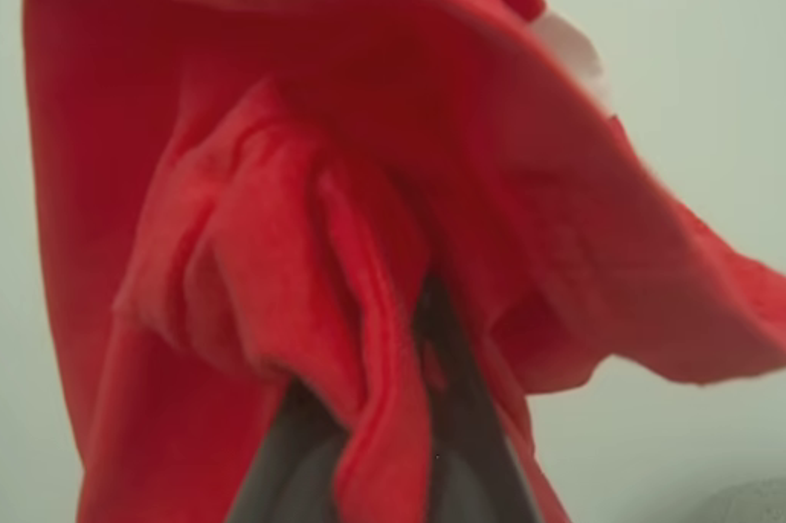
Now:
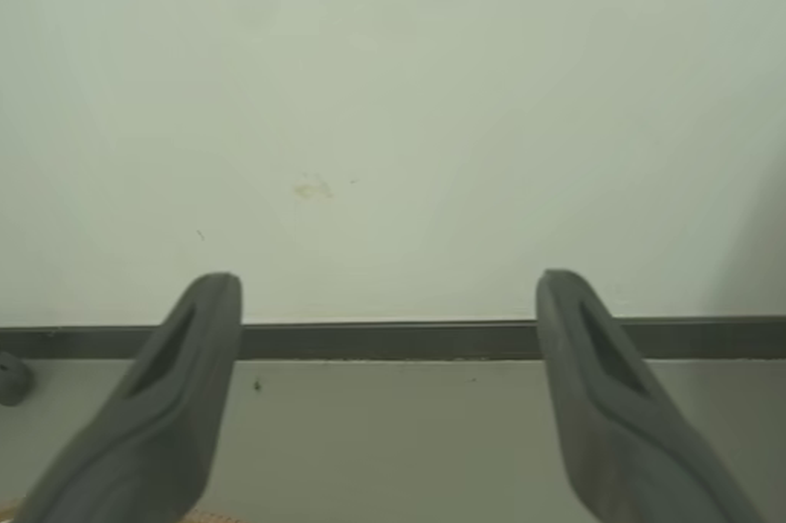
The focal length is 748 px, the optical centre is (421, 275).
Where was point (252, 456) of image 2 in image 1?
out of view
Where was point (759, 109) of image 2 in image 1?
[592, 492]
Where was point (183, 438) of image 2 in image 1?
on the gripper
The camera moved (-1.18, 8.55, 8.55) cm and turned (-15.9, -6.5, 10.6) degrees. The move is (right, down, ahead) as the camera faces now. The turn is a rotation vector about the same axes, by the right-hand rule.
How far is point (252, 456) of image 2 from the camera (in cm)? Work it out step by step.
In image 1: out of view, so can't triangulate
Estimated depth ≈ 70.3 cm
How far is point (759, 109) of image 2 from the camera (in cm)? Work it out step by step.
In image 1: (592, 492)
Lens distortion: small
Corrected for the turn = (592, 492) rotated by (15.9, 6.5, -10.6) degrees = (695, 241)
Parallax in y = 241 - 109 = 132 px
Pixels from centre = 241 - 275 = -34 px
Depth = (focal length * move down - pixels from centre * move ahead) / parallax = (748 * 8.55 - (-34) * 8.55) / 132 = (6395.4 - (-290.7)) / 132 = 6686.1 / 132 = 50.7 cm
